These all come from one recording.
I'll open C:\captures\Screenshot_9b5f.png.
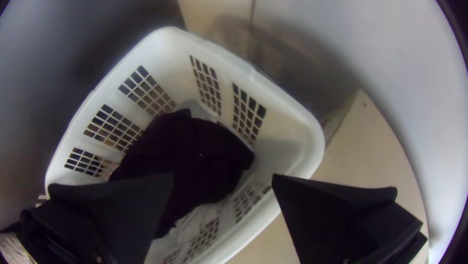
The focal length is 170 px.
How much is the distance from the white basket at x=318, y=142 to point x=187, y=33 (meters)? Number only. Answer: 0.302
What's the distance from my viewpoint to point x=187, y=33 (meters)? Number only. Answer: 0.287
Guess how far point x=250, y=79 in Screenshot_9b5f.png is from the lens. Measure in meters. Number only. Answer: 0.232
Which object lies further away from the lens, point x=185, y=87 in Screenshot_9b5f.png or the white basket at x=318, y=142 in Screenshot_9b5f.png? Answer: point x=185, y=87 in Screenshot_9b5f.png
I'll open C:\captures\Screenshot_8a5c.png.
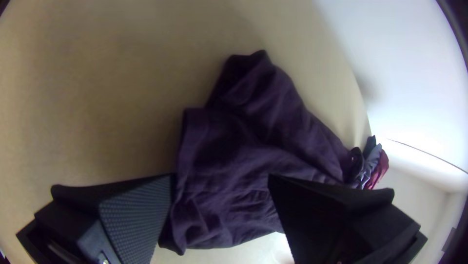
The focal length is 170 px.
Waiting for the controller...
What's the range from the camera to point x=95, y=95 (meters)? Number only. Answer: 0.102
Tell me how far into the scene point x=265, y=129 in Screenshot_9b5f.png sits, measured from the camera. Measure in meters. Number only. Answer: 0.296
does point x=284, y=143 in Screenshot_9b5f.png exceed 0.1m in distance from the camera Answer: yep
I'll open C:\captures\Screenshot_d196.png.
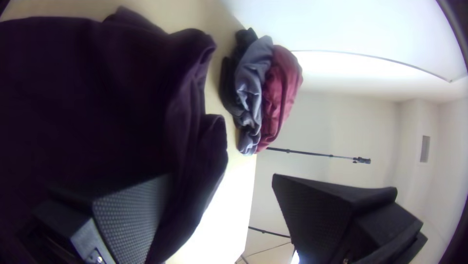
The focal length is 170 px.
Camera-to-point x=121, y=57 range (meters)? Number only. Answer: 0.094
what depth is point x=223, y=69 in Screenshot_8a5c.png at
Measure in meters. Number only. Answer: 0.147
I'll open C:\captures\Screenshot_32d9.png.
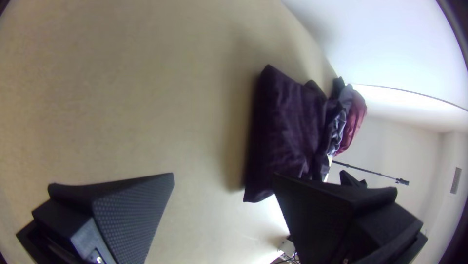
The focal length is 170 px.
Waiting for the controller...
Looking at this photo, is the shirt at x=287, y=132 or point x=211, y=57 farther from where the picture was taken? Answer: shirt at x=287, y=132
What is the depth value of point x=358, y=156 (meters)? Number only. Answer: 1.036
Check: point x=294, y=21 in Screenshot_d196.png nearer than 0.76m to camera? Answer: yep
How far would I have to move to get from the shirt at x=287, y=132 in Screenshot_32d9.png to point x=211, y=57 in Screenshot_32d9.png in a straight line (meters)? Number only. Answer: 0.160
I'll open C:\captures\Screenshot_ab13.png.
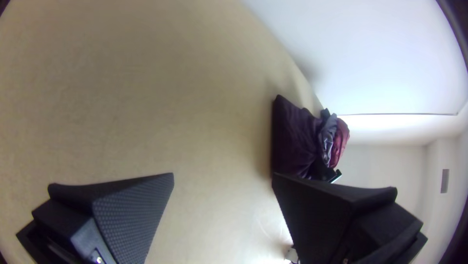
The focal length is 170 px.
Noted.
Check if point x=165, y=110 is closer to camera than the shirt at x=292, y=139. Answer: yep
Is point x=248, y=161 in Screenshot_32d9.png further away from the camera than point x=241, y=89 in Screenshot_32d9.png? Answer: yep
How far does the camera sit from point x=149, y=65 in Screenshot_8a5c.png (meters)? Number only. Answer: 0.117
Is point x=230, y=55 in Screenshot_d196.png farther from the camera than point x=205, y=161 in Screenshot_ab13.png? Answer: yep
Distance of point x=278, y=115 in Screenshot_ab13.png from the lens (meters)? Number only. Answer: 0.367
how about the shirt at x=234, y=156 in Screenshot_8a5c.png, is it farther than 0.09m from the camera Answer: yep
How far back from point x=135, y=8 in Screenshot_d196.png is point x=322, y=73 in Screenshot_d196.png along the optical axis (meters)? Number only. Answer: 0.775
